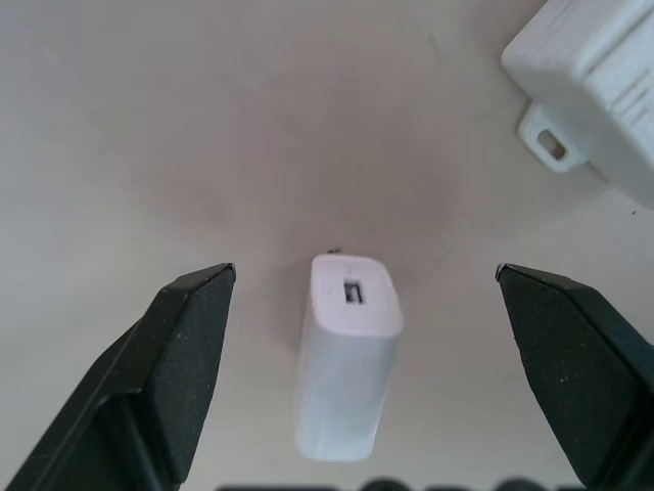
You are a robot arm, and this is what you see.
Report the depth value at pixel (440, 50). Answer in cm. Return JSON.
Answer: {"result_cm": 9.7}
Report the depth value at pixel (634, 451). Answer in cm. Return JSON.
Answer: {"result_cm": 6.0}
Report the depth value at pixel (616, 120). Answer in cm. Return JSON.
Answer: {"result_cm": 7.5}
Report the depth value at pixel (216, 274). Answer in cm. Return JSON.
Answer: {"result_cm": 9.2}
Report the depth value at pixel (313, 368). Answer in cm. Return JSON.
Answer: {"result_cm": 10.5}
Report the depth value at pixel (181, 195). Answer in cm. Return JSON.
Answer: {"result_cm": 11.2}
what is distance of pixel (199, 386) to the camera
Answer in cm. Return JSON.
Answer: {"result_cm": 7.7}
How far is pixel (616, 120) from pixel (440, 50) (cm)? Return JSON.
Answer: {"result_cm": 4.2}
